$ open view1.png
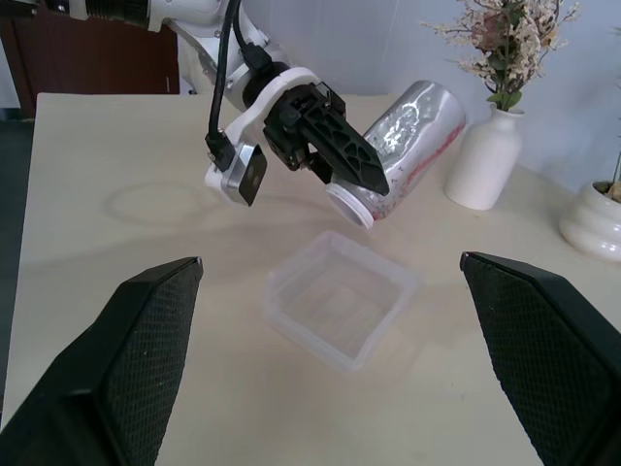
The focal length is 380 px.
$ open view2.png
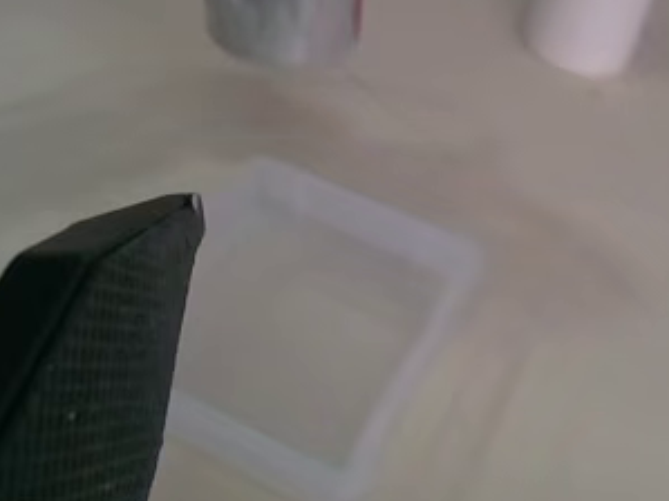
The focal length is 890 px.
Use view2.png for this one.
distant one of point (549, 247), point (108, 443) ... point (549, 247)
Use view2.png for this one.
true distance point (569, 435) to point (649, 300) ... 9.6 centimetres
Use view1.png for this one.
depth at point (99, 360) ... 5.8 centimetres
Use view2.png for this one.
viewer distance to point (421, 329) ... 35.6 centimetres
